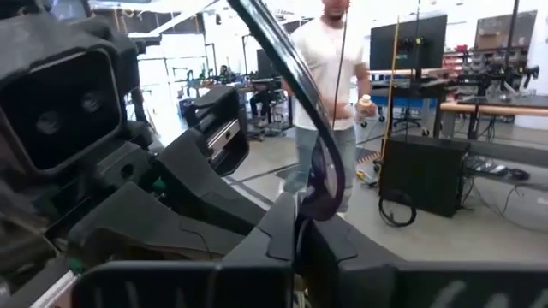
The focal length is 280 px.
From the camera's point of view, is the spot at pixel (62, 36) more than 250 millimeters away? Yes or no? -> no
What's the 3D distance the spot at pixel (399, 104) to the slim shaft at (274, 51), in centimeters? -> 308 centimeters
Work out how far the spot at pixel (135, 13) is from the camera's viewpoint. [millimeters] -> 4285 millimeters
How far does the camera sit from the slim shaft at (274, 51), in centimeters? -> 6 centimeters
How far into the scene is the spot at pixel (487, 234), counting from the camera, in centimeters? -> 186 centimeters
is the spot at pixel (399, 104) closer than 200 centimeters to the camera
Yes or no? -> no
